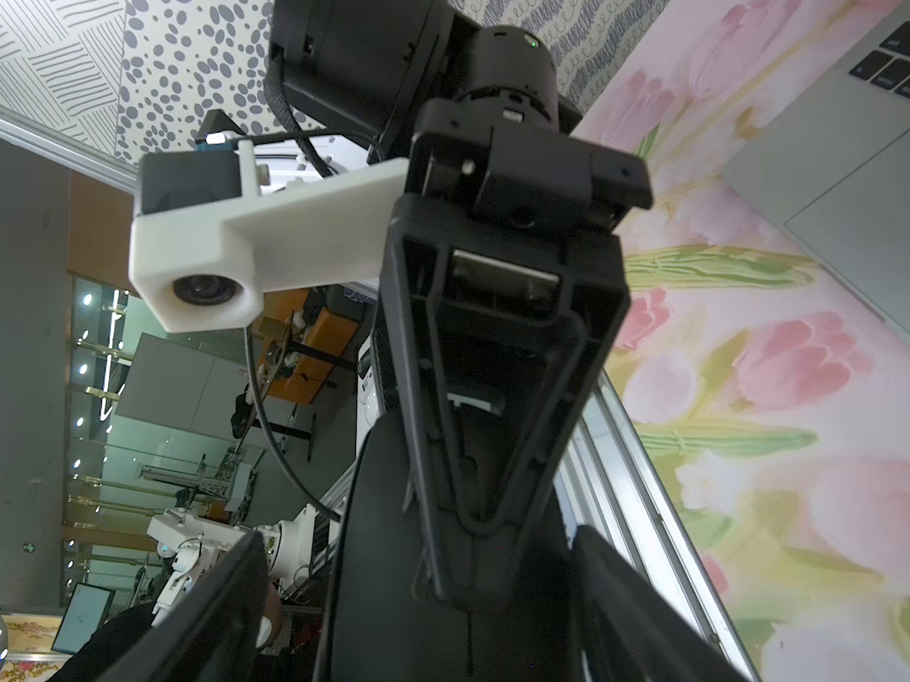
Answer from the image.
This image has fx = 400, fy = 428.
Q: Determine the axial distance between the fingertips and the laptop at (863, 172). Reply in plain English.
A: The forward distance from the fingertips along the approach axis to the laptop at (863, 172) is 23 centimeters.
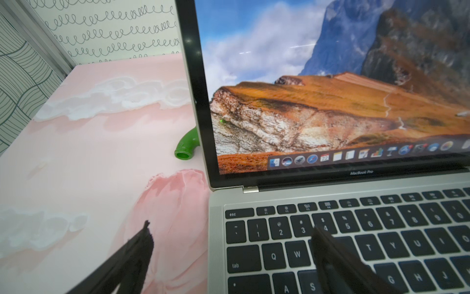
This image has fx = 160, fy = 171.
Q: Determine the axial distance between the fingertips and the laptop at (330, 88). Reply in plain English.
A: The forward distance from the fingertips along the approach axis to the laptop at (330, 88) is 6 centimeters.
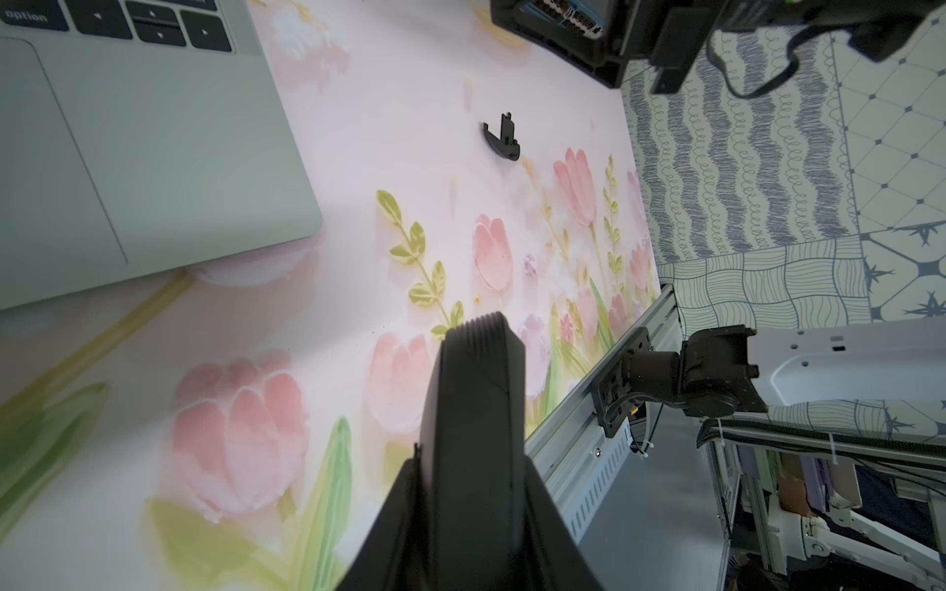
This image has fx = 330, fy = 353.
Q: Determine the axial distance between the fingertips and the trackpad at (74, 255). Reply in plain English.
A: The forward distance from the fingertips along the approach axis to the trackpad at (74, 255) is 6 centimeters.
